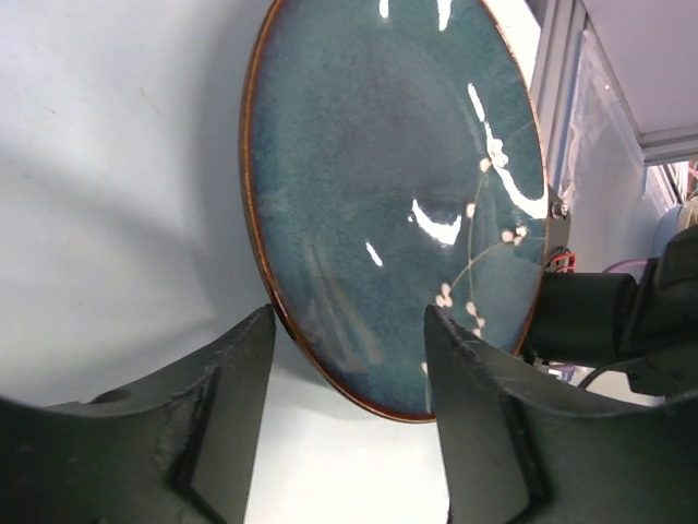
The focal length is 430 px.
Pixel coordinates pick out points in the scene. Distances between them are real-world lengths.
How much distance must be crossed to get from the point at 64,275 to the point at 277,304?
0.061 metres

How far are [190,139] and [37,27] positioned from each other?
0.047 meters

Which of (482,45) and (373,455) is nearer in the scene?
(373,455)

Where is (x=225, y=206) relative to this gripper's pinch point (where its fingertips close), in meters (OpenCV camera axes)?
(-0.044, -0.037, 0.001)

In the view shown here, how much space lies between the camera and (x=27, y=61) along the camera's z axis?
0.369 ft

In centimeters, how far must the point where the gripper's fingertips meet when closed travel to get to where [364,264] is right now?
4.4

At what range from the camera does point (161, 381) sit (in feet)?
0.273

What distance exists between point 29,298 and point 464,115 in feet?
0.704

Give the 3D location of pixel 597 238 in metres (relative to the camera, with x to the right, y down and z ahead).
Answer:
(0.240, -0.024, 0.416)

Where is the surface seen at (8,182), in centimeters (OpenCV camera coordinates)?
(-9.0, -2.1, 10.9)

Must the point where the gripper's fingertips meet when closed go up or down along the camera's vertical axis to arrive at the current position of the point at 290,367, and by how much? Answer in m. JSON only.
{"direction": "down", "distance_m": 0.024}

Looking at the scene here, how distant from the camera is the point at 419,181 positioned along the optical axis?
0.712ft

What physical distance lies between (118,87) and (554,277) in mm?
267

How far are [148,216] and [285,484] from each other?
11.3 centimetres

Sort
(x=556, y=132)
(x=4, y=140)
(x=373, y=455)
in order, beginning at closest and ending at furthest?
(x=4, y=140) < (x=373, y=455) < (x=556, y=132)

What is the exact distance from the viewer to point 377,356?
186mm

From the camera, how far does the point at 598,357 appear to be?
0.833 feet

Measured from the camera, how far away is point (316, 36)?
0.164m

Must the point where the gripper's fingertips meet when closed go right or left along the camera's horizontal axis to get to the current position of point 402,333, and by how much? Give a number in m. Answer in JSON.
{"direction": "right", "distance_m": 0.025}

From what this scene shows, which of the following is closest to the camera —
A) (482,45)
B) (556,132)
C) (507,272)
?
(482,45)

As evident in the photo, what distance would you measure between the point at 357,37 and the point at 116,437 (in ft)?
0.586

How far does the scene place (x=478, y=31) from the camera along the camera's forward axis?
0.732ft

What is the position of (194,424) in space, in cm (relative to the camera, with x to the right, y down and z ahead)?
(-2.8, 2.9, 7.5)

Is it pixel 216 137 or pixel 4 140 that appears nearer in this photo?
pixel 4 140

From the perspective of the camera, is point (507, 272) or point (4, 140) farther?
point (507, 272)

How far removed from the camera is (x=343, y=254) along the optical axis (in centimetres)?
18.1

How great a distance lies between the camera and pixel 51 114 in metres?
0.116
